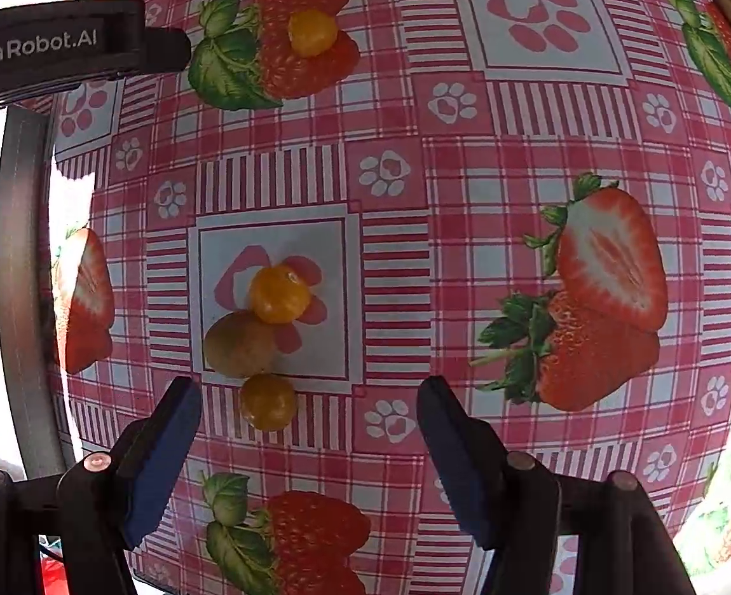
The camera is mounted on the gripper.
Where along the depth axis is pixel column 205, row 29, counting from the camera? Use m. Tell me briefly.
0.153 meters, roughly.
Let me know the depth of the table at column 508, row 155. Use m. Tell me briefly.
Roughly 0.135 meters from the viewpoint.
How far does the table at column 508, row 155 sit from pixel column 51, row 121? Use m. Tell me briefly.
roughly 0.267 meters
